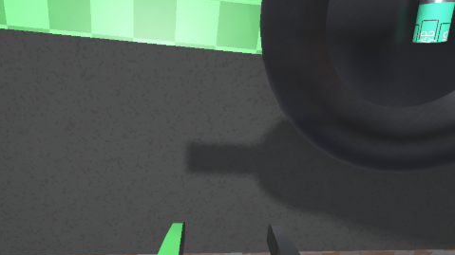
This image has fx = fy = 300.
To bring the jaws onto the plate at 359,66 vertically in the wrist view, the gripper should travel 2 inches up.
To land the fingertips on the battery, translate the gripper 5 inches right, 4 inches up and 4 inches forward.
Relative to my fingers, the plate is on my right.
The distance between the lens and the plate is 8 inches.
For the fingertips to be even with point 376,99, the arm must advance 4 inches.
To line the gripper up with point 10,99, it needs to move 6 inches left.
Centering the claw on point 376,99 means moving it 5 inches right and 1 inch up.
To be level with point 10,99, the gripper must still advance 5 inches.
